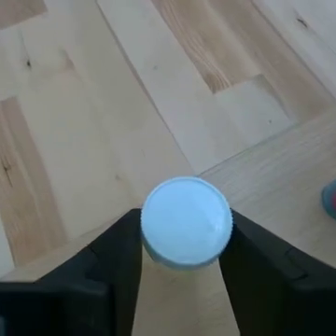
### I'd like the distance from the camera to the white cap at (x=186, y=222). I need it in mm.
Approx. 90 mm

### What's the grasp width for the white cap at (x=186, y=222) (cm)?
Approx. 2.8 cm

